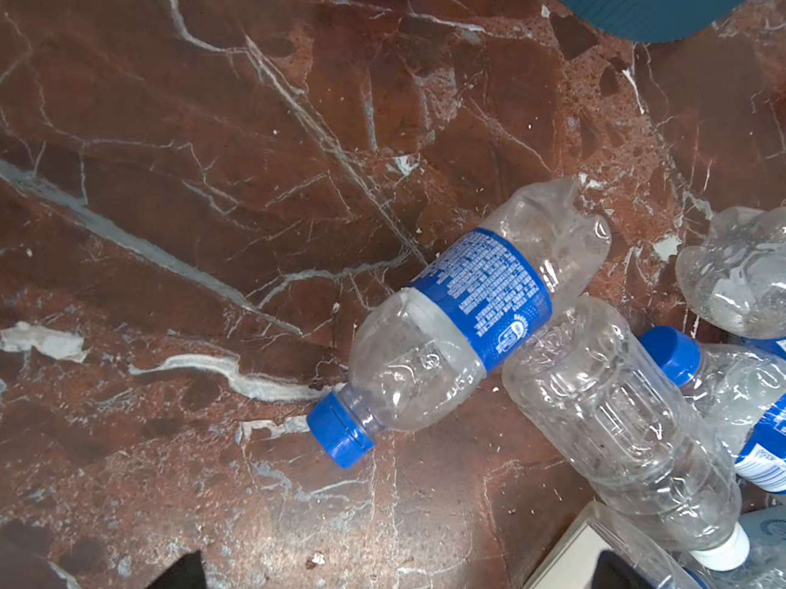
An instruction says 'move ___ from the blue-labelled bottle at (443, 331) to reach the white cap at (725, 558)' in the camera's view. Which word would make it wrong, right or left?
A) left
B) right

A

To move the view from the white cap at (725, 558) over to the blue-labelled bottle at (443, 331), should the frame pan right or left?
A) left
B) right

A

